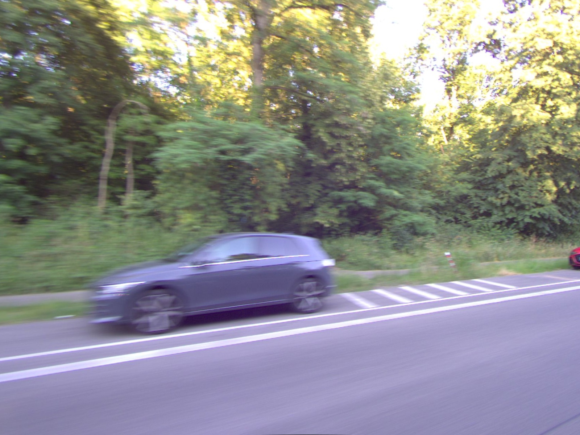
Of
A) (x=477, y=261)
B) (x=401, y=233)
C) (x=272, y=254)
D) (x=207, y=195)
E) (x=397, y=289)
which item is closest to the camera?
(x=272, y=254)

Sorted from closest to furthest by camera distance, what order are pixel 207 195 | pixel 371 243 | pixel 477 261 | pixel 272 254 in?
pixel 272 254
pixel 477 261
pixel 207 195
pixel 371 243

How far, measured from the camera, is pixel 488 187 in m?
22.8

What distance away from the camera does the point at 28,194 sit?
43.6 feet

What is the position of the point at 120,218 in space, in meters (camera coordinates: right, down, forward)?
(-6.63, 0.03, 14.40)

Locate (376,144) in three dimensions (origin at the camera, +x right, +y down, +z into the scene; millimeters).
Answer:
(4528, -3706, 18562)

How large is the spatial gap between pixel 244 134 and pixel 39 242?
24.4 feet

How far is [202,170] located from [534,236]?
22297mm

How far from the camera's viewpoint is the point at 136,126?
16.7 meters

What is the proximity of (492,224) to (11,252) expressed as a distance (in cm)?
2207

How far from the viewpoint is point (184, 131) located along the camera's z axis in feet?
47.4

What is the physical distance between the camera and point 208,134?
14.4 meters

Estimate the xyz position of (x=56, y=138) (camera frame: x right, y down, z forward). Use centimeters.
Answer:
(-904, -293, 1435)

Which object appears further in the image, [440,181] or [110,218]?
[440,181]

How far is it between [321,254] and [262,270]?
1.35 m

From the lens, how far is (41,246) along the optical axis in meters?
10.1

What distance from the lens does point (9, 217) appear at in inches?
461

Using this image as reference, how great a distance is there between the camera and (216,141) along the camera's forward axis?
42.1ft

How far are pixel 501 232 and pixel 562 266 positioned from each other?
7480 mm

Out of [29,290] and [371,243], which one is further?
[371,243]

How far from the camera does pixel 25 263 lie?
377 inches

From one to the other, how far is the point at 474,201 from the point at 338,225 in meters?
11.5

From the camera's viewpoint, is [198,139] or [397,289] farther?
[198,139]
